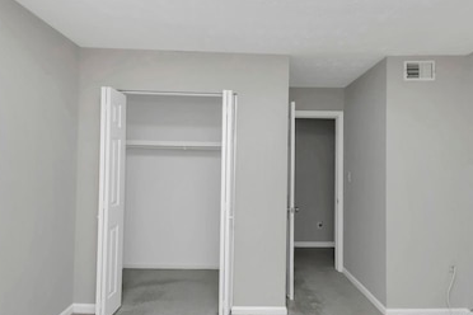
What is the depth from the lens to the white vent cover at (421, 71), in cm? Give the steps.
Edges: (403, 70), (435, 70)
True span parallel to the image plane ≈ 31.6 cm
Apparent span = 435 - 403 = 32 px
Focal length ≈ 330 px
Depth = focal length * true span / apparent span = 330 * 31.6 / 32 = 325.9 cm
